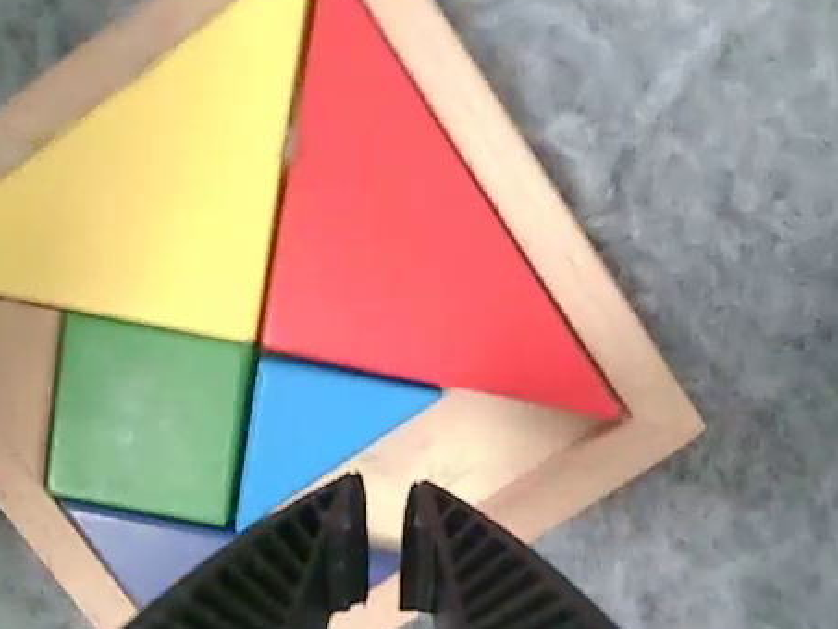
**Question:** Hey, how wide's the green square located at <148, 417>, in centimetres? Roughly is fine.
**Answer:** Somewhere near 4 centimetres.

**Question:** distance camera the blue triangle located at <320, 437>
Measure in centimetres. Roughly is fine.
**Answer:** I'd estimate 16 centimetres.

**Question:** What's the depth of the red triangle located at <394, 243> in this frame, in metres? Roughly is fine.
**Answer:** The depth is 0.15 metres.

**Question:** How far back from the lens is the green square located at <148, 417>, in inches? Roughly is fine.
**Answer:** Looks like 6 inches.

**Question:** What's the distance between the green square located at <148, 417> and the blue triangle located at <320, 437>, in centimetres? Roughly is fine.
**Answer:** The distance is about 3 centimetres.

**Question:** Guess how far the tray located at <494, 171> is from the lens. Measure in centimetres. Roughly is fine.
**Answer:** About 15 centimetres from the camera.

